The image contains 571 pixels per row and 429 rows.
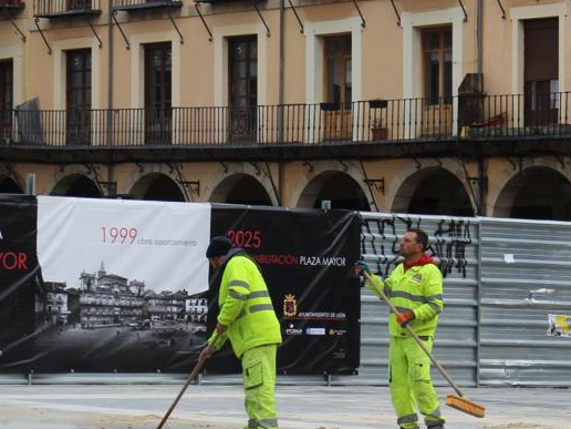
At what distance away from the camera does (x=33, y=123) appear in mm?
57181

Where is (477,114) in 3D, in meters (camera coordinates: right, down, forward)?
(4.23, -2.19, 49.76)

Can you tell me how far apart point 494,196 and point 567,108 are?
2.50 metres

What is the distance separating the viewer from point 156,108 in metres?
55.8

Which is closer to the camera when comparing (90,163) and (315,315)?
(315,315)

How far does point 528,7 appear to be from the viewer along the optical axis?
49652mm

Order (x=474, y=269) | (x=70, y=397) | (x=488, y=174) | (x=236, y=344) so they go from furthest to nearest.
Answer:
(x=488, y=174) → (x=474, y=269) → (x=70, y=397) → (x=236, y=344)

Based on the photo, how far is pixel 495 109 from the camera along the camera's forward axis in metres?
49.9

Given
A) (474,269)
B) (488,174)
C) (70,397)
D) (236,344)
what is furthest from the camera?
(488,174)

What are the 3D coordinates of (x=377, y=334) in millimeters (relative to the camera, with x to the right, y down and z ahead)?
(1212, 1570, 29411)

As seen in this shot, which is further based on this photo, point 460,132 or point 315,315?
point 460,132

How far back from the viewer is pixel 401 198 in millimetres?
51456

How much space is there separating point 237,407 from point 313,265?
17.4 ft

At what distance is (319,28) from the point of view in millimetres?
52872

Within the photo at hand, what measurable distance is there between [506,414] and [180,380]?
5518 mm

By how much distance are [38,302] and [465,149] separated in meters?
24.4

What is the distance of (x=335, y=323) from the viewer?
94.6 feet

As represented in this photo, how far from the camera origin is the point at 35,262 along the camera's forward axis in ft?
86.4

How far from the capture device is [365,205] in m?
53.5

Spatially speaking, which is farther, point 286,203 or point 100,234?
point 286,203

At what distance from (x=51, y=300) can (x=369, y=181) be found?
25706mm

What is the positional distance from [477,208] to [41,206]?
2417 cm

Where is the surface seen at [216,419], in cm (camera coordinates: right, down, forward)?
(-66, 196, 2134)
